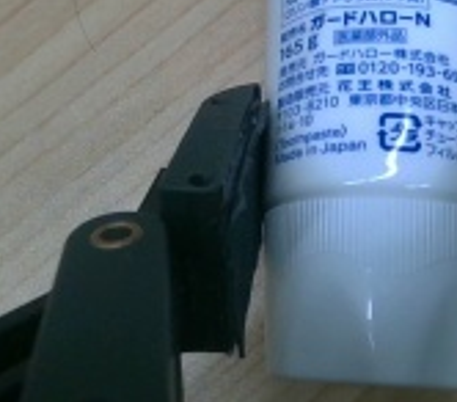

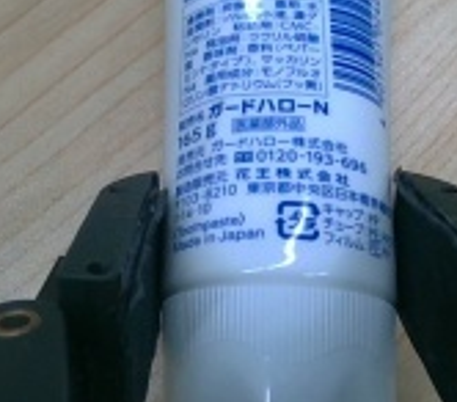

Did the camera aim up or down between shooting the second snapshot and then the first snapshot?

down

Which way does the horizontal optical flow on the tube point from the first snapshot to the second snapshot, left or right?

left

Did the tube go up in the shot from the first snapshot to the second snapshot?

no

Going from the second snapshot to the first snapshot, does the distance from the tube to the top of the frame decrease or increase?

decrease

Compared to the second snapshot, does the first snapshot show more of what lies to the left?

yes

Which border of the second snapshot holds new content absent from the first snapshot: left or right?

right

